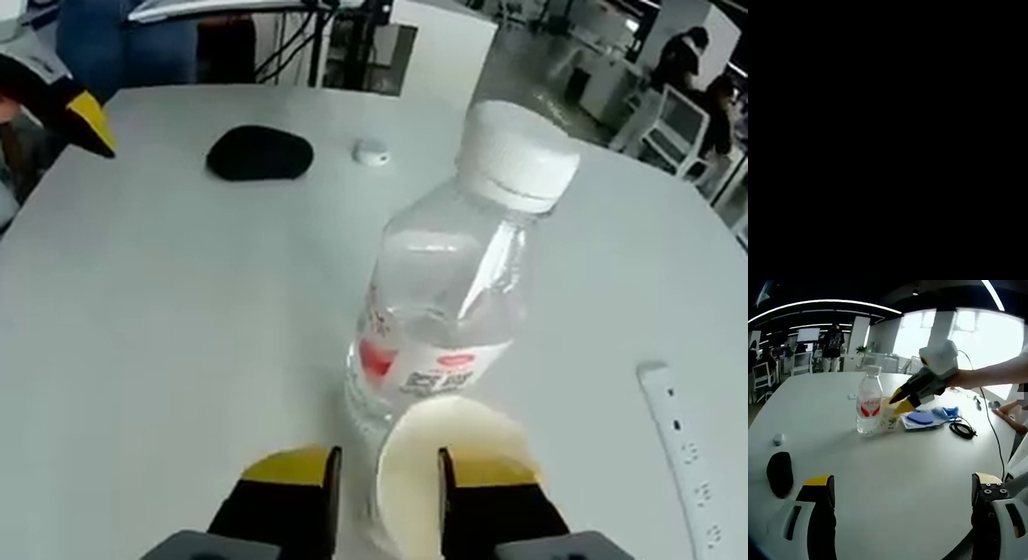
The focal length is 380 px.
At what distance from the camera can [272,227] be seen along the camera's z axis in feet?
0.963

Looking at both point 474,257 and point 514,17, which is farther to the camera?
point 514,17

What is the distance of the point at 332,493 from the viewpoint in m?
0.086

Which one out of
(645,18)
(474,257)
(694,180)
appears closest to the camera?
(474,257)

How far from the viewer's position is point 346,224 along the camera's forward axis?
12.32 inches

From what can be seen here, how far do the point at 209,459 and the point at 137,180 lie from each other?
26.6cm

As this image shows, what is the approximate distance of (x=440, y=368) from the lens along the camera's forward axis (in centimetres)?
12.8

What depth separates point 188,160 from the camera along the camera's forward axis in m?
0.335

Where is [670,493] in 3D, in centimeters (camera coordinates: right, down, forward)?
(22.8, 16.5, 19.4)

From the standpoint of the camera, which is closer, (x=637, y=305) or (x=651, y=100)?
(x=637, y=305)

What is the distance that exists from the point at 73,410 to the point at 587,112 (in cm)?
440.3

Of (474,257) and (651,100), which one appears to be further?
(651,100)

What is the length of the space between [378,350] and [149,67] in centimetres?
97.1

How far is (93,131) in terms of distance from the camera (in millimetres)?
169

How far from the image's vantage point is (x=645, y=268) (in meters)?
0.372

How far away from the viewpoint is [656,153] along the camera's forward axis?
2.135 meters

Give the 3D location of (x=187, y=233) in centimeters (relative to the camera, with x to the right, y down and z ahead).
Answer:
(-14.6, -3.6, 27.4)

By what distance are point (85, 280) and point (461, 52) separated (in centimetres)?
188.7

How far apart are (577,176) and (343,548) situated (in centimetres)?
53.1

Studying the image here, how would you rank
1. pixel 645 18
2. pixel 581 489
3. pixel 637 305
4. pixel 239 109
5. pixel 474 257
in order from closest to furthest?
pixel 474 257 → pixel 581 489 → pixel 637 305 → pixel 239 109 → pixel 645 18

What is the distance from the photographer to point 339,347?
0.775 ft

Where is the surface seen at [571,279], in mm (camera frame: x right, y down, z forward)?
(186, -1, 327)

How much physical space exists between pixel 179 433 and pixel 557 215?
41.3 cm
